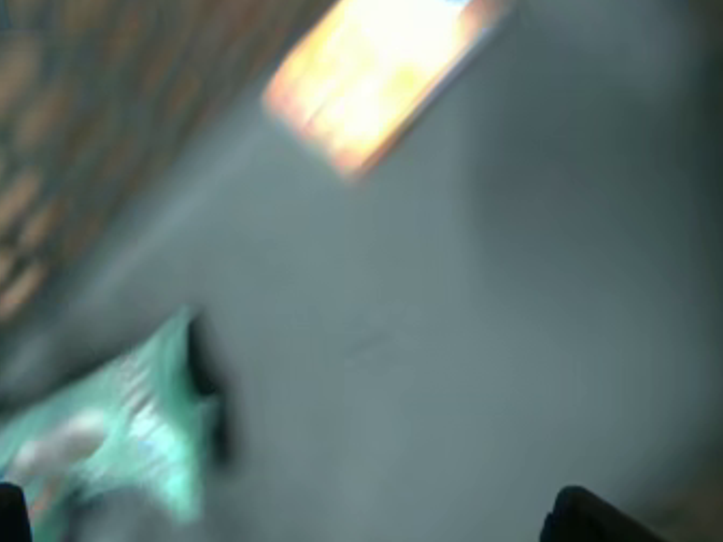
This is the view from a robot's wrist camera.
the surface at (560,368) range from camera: 11.0 inches
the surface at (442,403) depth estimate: 11.2 inches
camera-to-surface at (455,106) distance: 11.4 inches
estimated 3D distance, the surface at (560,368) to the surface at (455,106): 4.4 inches
